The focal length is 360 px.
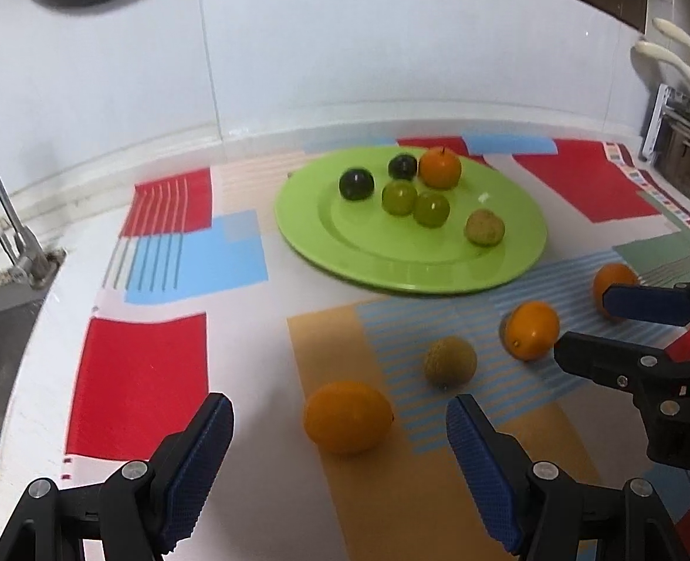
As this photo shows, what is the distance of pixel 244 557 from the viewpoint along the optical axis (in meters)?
0.112

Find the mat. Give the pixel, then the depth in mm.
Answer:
(138, 376), 175 mm

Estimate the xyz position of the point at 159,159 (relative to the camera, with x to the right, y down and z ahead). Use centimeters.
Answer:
(-19.4, -13.1, 33.0)

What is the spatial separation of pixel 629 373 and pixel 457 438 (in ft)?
0.231

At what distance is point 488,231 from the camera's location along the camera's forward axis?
240 mm

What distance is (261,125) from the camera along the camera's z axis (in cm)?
35.5

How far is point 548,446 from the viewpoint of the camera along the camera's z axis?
14.4 centimetres

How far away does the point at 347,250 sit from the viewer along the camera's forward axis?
0.787ft

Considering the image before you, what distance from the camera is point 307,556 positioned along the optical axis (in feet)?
0.373

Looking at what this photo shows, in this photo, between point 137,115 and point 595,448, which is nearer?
point 595,448

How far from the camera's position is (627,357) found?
0.332 ft

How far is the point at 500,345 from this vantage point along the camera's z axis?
0.193 meters

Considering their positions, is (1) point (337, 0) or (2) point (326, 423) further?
(1) point (337, 0)

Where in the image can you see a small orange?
(613, 277)

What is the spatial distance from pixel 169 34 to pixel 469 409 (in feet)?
1.260

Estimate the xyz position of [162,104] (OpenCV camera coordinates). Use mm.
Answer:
(-186, -185, 306)

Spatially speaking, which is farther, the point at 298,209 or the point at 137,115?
the point at 137,115

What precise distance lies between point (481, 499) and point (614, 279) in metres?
0.193

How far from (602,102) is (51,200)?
0.788m
